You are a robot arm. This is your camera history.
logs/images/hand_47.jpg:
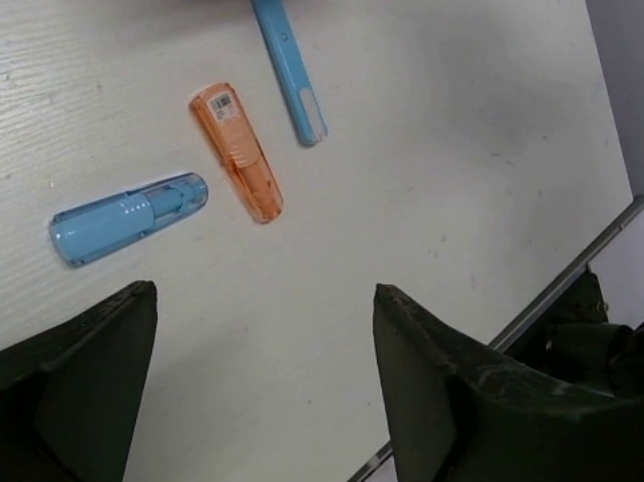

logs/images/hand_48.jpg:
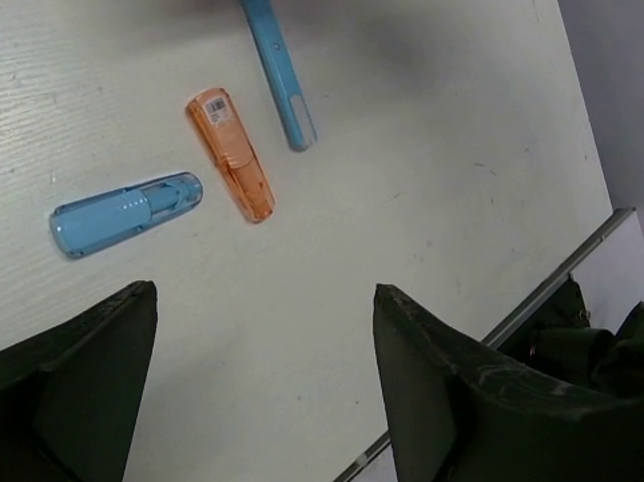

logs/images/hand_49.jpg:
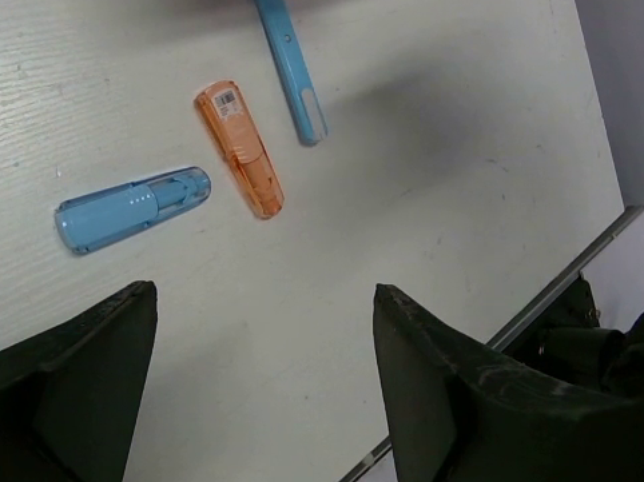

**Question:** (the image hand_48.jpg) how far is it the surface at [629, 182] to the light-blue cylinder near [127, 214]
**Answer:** 64.4 centimeters

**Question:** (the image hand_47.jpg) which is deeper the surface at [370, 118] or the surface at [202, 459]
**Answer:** the surface at [370, 118]

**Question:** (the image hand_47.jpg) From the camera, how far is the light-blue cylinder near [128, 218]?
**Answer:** 25.8 centimeters

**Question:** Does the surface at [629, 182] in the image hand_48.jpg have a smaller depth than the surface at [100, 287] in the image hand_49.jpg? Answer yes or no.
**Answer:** no

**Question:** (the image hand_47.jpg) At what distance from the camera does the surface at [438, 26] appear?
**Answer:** 43.1 centimeters

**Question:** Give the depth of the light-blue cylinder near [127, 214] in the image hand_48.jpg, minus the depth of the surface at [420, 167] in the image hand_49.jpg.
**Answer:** -15.4 centimeters

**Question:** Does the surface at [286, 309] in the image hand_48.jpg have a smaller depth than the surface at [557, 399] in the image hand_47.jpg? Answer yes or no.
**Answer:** no

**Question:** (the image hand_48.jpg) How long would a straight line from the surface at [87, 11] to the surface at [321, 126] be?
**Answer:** 16.8 centimeters

